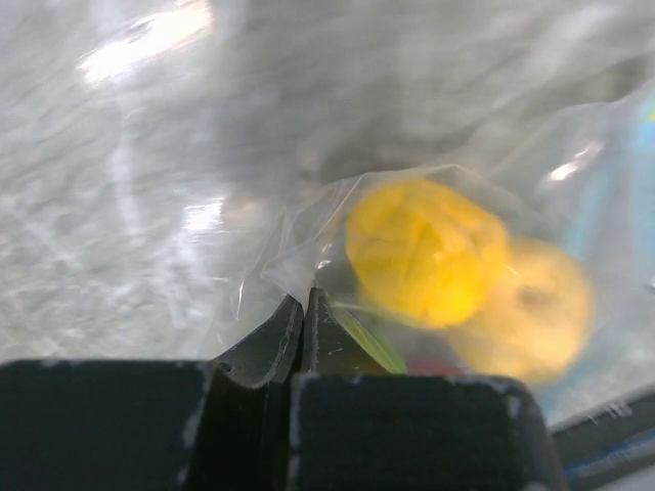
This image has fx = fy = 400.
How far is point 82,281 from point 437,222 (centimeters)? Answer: roughly 18.1 cm
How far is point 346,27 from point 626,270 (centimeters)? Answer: roughly 23.9 cm
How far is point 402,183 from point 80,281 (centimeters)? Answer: roughly 17.1 cm
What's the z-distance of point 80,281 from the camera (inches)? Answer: roughly 7.9 in
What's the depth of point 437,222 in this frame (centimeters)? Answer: roughly 19.8 cm
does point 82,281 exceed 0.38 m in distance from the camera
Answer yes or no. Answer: no
